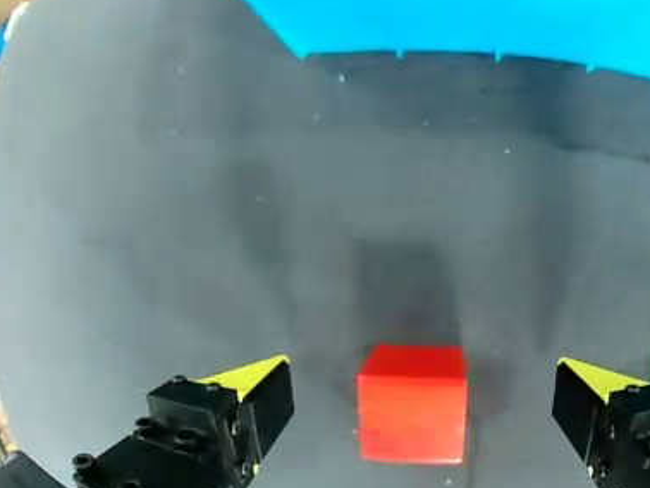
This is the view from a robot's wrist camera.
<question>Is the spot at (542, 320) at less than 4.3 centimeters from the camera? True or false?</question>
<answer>False</answer>
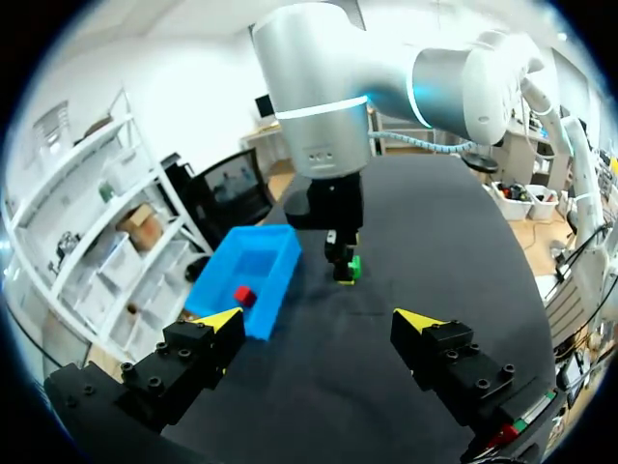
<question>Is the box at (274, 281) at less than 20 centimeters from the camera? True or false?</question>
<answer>False</answer>
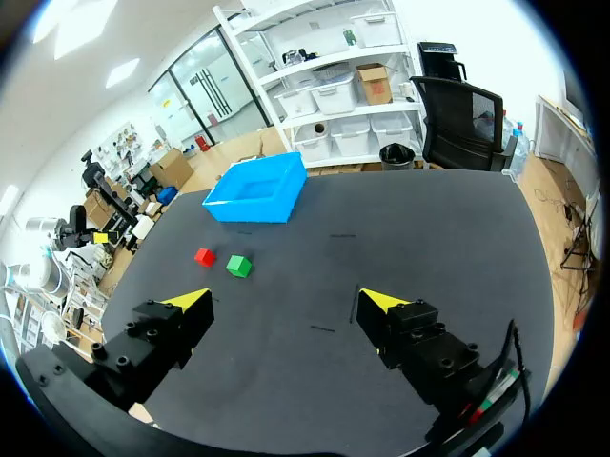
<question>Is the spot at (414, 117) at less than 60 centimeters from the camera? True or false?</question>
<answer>False</answer>
